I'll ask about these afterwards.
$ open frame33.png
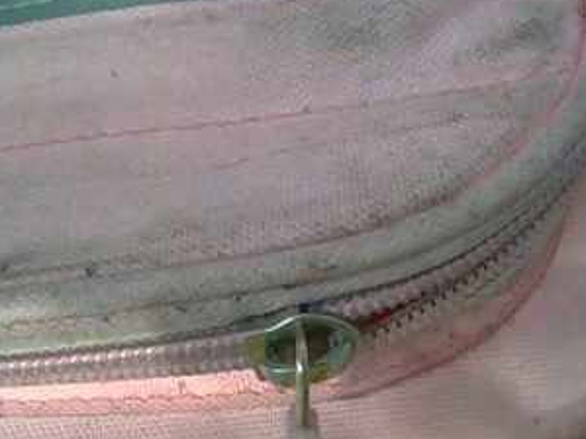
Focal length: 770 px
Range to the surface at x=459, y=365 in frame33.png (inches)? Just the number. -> 4.4
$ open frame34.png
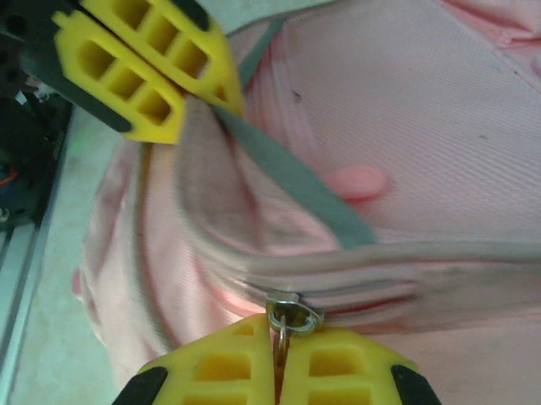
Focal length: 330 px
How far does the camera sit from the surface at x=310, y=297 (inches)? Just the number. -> 3.4
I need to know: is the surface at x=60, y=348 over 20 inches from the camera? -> no
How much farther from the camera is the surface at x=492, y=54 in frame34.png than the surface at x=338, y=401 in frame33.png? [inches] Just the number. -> 2.0
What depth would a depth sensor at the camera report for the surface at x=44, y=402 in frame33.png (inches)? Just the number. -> 4.4
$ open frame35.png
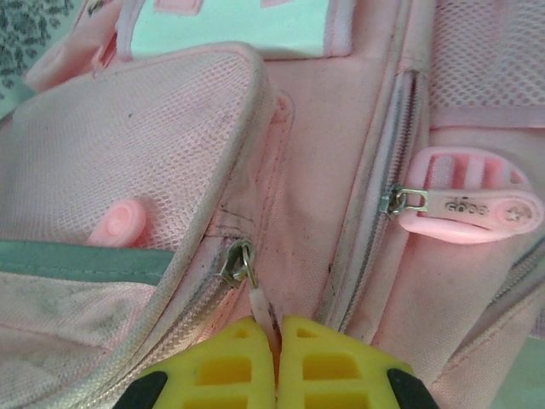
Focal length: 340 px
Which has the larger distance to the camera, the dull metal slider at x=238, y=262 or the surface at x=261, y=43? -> surface at x=261, y=43
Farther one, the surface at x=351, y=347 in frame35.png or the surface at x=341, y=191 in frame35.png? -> surface at x=341, y=191 in frame35.png
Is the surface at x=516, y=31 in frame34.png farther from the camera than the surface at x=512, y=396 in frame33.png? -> yes
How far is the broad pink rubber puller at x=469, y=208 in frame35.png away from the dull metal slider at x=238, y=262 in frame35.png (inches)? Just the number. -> 3.0
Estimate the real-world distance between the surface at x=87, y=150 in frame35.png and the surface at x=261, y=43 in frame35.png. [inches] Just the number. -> 3.4
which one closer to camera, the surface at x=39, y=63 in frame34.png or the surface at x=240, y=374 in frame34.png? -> surface at x=240, y=374 in frame34.png
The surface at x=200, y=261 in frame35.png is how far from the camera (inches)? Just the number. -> 3.6
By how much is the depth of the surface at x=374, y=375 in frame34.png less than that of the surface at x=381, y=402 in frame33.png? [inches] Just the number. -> 2.0
